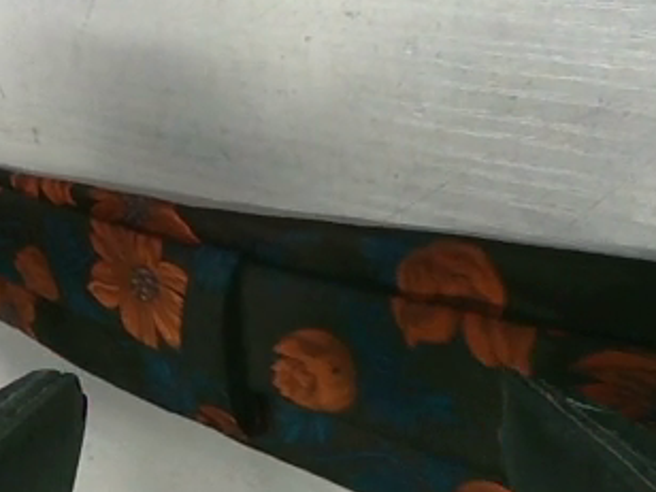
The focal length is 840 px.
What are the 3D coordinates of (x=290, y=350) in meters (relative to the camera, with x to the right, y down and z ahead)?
(-0.009, 0.024, 0.192)

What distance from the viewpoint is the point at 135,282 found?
0.709 ft

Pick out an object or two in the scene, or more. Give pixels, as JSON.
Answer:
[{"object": "tie", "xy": [469, 316]}]

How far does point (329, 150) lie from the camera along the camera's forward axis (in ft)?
0.595

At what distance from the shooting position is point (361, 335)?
0.180 meters

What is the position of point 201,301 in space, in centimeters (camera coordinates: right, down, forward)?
(-3.1, 1.3, 20.2)

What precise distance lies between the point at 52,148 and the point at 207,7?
78 millimetres

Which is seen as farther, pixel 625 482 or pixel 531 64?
pixel 531 64

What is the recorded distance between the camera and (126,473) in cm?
27.5

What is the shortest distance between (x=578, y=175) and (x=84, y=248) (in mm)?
134

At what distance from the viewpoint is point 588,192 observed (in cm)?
15.1

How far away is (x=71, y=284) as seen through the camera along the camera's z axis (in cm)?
23.3

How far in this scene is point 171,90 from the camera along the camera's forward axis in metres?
0.203

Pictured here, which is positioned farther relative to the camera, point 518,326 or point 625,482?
point 518,326

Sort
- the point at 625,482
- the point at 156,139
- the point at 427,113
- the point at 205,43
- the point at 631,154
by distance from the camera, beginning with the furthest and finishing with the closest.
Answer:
the point at 156,139 > the point at 205,43 > the point at 427,113 > the point at 631,154 > the point at 625,482

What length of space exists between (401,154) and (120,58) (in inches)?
3.27

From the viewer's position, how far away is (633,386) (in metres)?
0.148

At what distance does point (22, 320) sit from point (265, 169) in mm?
113
